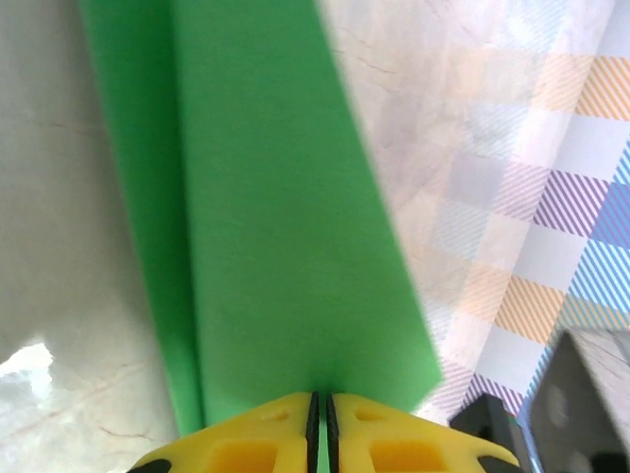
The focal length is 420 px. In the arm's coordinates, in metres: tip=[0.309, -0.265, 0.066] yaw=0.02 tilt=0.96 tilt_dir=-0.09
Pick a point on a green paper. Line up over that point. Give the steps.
Green paper: at (307, 307)
Going straight down, the gripper lands at: (199, 342)
Error right in the image ≈ 0.003 m
Error up in the image ≈ 0.027 m
Image right, in the arm's axes = (cos(yaw), sin(yaw)) = (cos(0.02), sin(0.02)) = (1.000, 0.020)
Image up, in the arm's axes = (-sin(yaw), cos(yaw)) = (-0.020, 1.000)
Move = error right × image right + error up × image up = 0.003 × (1.000, 0.020) + 0.027 × (-0.020, 1.000) = (0.002, 0.027) m
New position = tip + move = (0.309, -0.265) + (0.002, 0.027) = (0.311, -0.238) m
Distance to move = √(0.002² + 0.027²) = 0.027 m
Lined up already (within 0.02 m)? 0.027 ≥ 0.02, so no
